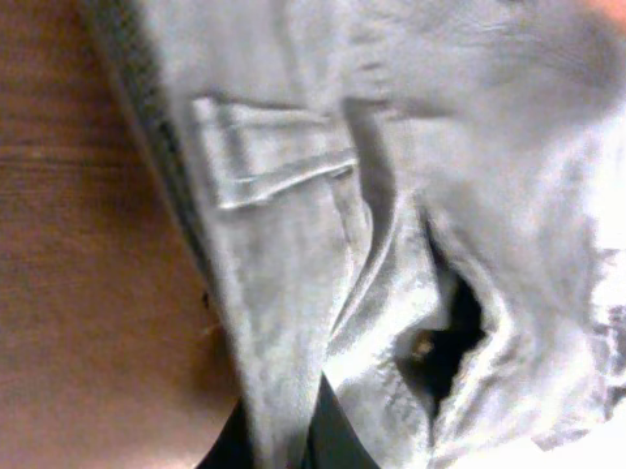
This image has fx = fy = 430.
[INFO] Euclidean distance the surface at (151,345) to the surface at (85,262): 0.038 m.
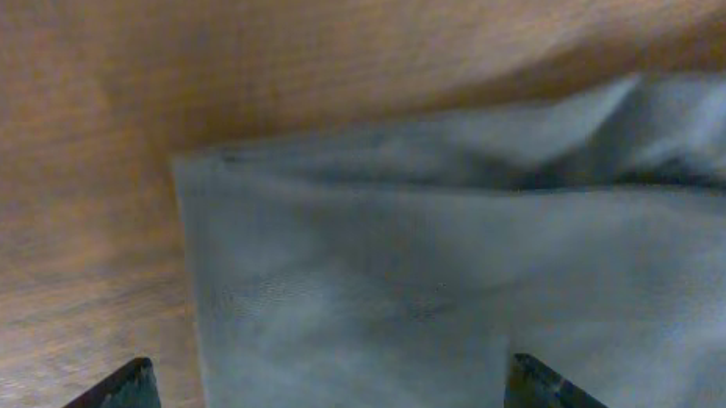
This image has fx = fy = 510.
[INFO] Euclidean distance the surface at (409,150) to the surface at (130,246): 0.079 m.
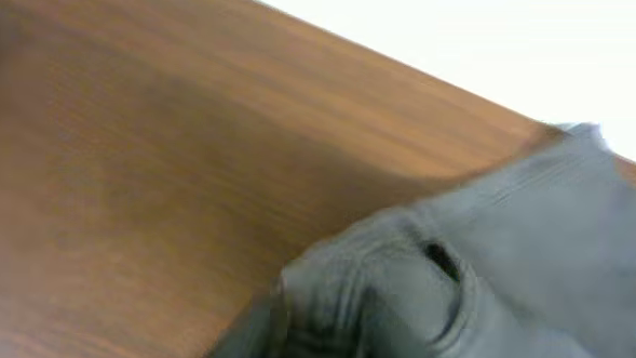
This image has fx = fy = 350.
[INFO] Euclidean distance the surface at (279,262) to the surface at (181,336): 0.091 m.
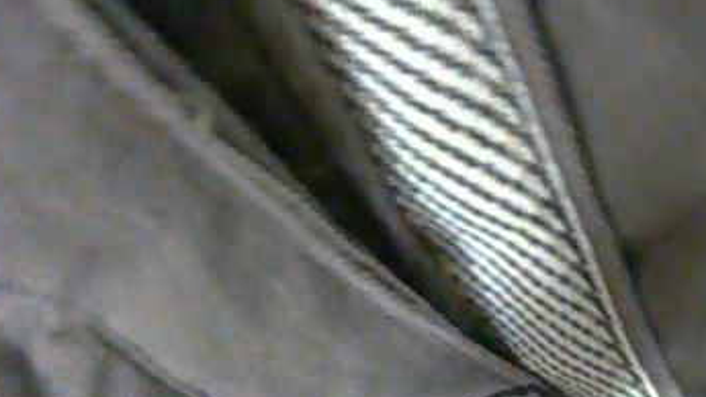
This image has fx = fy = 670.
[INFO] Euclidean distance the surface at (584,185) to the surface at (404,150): 0.025 m.
